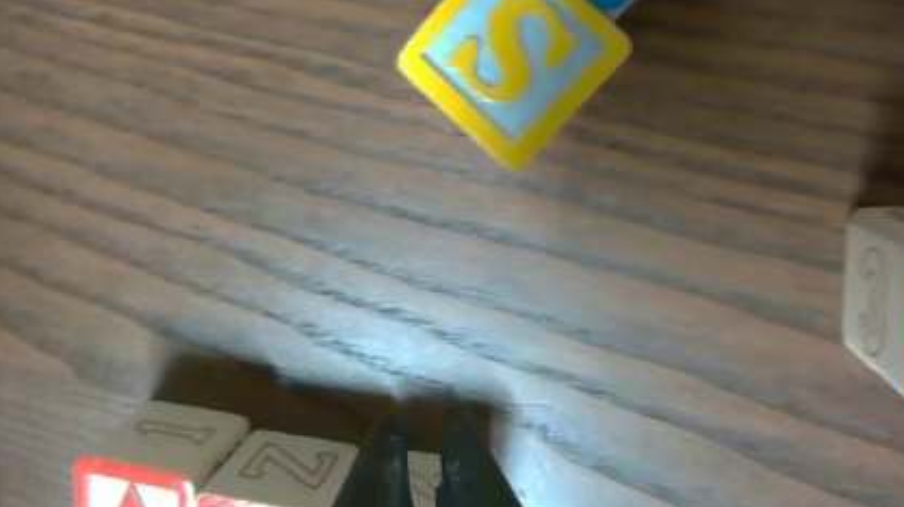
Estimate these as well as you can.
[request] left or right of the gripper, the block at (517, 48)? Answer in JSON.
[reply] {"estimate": "right"}
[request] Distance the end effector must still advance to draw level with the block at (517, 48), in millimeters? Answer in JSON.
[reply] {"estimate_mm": 50}
